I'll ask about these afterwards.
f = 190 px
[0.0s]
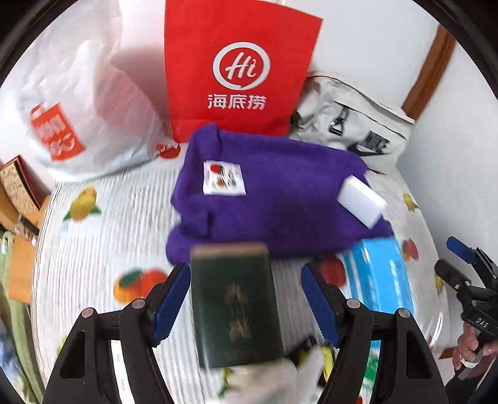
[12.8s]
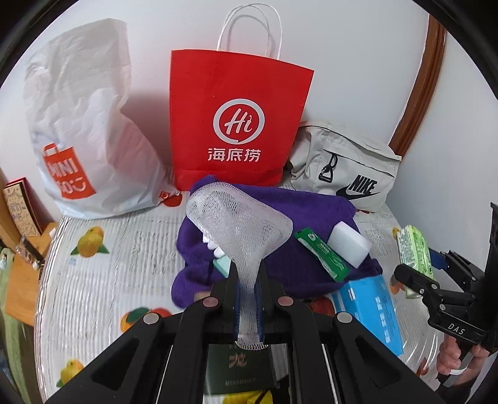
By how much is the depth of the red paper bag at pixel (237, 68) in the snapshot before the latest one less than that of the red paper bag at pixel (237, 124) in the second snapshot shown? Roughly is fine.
0.07 meters
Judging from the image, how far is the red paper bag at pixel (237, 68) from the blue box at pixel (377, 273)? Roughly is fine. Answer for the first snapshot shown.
0.35 meters
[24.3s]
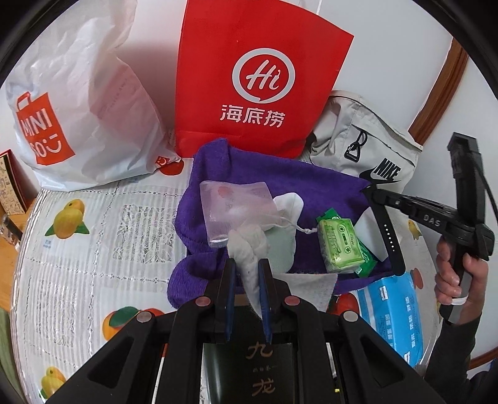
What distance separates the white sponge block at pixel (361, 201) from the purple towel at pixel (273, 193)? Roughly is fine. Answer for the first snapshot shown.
0.15 meters
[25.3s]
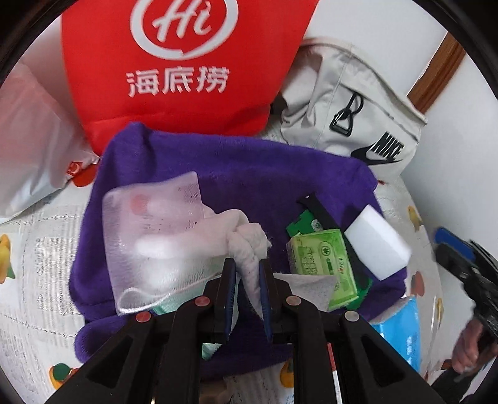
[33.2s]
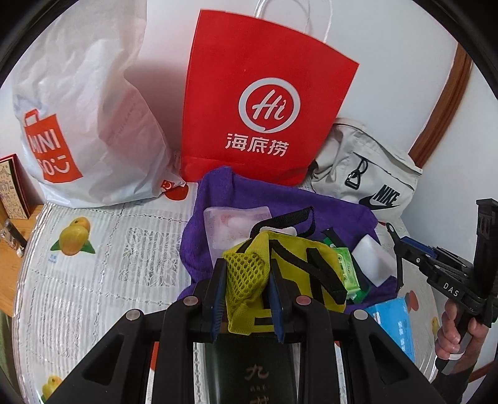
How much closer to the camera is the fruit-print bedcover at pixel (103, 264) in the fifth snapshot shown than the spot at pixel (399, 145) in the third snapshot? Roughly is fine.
0.12 meters
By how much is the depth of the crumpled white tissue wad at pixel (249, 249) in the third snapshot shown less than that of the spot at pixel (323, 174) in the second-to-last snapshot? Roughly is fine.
0.12 meters
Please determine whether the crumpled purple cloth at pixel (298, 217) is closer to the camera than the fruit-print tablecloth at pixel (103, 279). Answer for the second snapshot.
no
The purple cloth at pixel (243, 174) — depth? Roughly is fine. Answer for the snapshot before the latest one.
0.21 meters
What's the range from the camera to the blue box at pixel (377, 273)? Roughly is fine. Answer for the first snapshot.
0.20 meters
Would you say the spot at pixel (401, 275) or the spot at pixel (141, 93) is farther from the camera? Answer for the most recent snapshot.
the spot at pixel (141, 93)
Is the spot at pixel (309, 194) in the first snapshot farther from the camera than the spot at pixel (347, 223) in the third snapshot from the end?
yes
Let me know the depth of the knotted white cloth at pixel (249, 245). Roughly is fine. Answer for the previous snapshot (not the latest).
0.12 meters
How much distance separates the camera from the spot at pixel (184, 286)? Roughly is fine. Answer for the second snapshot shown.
0.22 meters
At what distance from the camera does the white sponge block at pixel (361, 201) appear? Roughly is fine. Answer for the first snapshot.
0.27 meters
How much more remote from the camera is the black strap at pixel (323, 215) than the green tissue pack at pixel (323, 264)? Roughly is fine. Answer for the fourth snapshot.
0.06 meters
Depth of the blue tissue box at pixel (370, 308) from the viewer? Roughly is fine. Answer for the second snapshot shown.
0.21 meters
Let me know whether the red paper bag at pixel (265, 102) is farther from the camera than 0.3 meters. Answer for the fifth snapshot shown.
no
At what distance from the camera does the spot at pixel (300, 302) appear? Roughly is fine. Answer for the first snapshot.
0.22 meters
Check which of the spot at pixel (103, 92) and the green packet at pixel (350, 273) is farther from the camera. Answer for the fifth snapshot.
the green packet at pixel (350, 273)
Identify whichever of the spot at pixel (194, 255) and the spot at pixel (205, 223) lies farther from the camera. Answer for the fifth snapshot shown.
the spot at pixel (205, 223)
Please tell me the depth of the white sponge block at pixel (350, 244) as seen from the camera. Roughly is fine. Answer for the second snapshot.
0.30 meters
